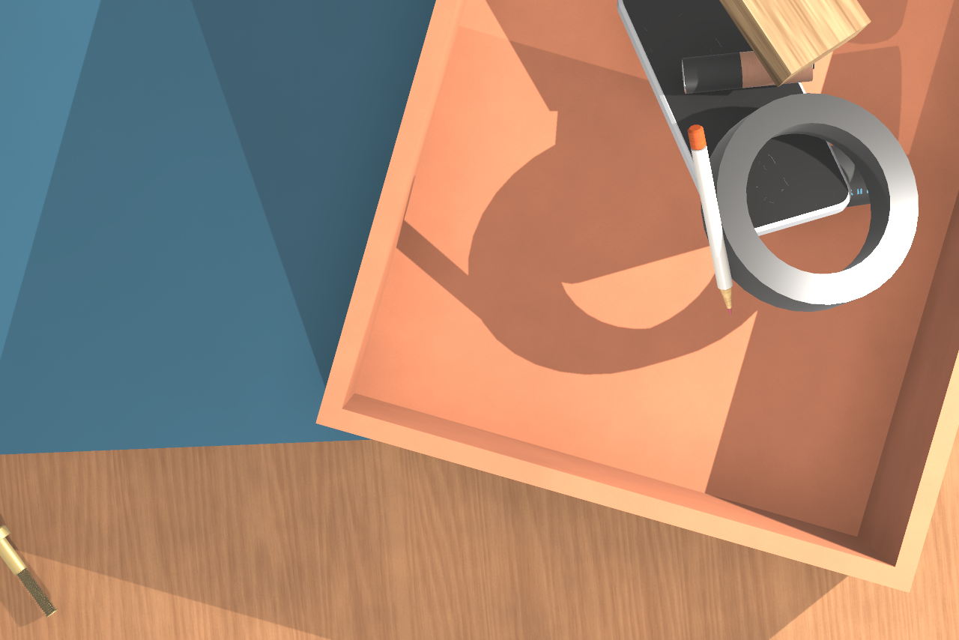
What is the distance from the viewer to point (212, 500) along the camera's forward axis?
127.6 centimetres

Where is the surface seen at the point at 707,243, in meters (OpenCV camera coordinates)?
(0.122, -0.041, 1.267)

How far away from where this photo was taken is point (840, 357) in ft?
4.162

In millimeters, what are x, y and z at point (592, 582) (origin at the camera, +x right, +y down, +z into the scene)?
(61, 141, 1277)

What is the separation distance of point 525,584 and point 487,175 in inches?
8.67

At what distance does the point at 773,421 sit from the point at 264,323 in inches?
10.92

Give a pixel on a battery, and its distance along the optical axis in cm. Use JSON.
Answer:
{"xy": [730, 73], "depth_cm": 120.0}

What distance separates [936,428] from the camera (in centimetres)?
115.3

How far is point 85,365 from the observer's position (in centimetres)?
127.2

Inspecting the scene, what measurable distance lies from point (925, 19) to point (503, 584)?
0.376m

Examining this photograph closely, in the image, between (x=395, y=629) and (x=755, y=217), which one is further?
(x=395, y=629)

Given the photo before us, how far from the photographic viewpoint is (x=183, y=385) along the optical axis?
4.175 ft

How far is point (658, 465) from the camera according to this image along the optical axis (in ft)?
4.169

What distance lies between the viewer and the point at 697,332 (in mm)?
1268

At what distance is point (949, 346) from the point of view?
1175mm

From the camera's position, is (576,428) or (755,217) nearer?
(755,217)

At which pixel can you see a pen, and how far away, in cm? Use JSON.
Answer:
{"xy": [711, 212], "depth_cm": 115.1}

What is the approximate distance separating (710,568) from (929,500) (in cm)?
16.1

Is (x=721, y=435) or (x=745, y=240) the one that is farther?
(x=721, y=435)
